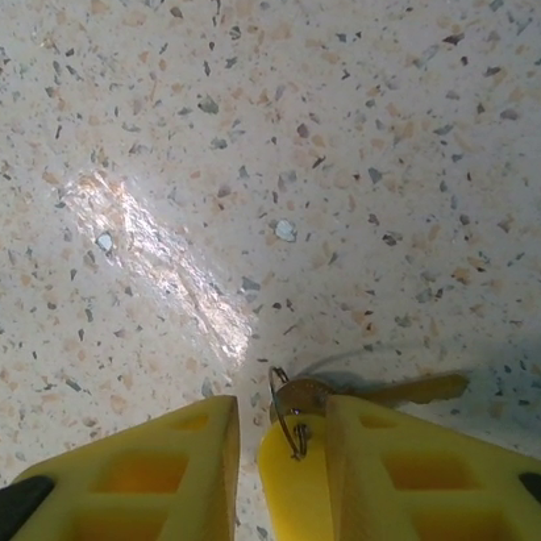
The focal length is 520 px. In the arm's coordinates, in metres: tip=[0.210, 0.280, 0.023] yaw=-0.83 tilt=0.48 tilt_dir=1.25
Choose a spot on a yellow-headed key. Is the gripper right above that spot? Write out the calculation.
Yellow-headed key: at (292, 475)
Spot straight below the gripper: (289, 409)
Gap right in the image ≈ 0.001 m
Gap up in the image ≈ -0.011 m
Image right, in the arm's axes = (cos(yaw), sin(yaw)) = (cos(-0.83), sin(-0.83)) = (0.675, -0.738)
Image up, in the arm's axes = (-sin(yaw), cos(yaw)) = (0.738, 0.675)
Move = gap right × image right + gap up × image up = 0.001 × (0.675, -0.738) + (-0.011) × (0.738, 0.675) = (-0.007, -0.008) m
Goal = tip + move = (0.210, 0.280) + (-0.007, -0.008) = (0.203, 0.272) m
Length of the move = √((-0.007)² + (-0.008)²) = 0.011 m
Lined up (within 0.02 m)? 0.011 < 0.02, so yes
